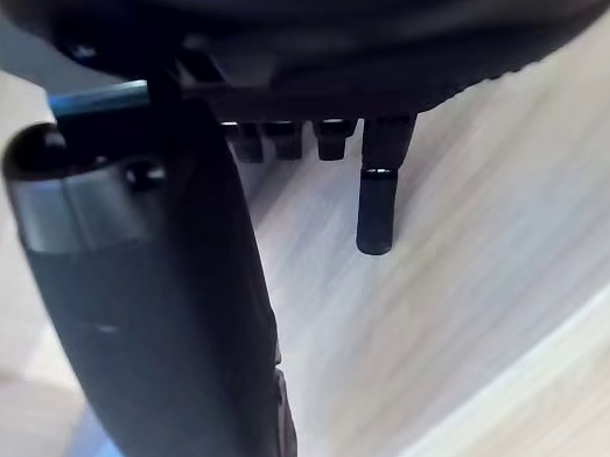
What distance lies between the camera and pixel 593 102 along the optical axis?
0.407 ft

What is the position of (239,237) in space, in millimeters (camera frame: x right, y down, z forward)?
(-12, 2, 66)

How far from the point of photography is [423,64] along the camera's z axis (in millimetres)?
50

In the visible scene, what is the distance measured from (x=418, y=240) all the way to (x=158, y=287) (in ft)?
0.44

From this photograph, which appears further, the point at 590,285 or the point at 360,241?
the point at 360,241

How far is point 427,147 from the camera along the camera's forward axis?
0.18m

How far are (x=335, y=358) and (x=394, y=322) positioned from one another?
0.04m

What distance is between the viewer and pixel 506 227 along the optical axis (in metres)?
0.13

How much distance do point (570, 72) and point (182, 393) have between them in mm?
168

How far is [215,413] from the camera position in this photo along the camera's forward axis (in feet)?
0.22

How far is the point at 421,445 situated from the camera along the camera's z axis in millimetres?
123

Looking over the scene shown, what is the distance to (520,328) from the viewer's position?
11.3 cm

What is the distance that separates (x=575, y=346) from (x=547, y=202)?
49 millimetres

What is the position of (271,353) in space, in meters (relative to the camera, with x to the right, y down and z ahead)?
(-0.008, 0.028, 0.080)

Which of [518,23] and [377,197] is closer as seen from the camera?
[518,23]

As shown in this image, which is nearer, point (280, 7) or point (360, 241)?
point (280, 7)

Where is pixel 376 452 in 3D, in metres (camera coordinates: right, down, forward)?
(0.027, 0.085, 0.136)

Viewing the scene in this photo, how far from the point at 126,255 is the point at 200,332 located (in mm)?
18

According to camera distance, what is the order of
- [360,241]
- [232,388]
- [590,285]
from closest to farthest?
[232,388], [590,285], [360,241]

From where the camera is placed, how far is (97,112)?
4.9 centimetres

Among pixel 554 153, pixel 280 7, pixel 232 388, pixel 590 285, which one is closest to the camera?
pixel 280 7

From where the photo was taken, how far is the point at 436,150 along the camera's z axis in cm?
17.7

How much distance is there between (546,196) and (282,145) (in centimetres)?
9.5
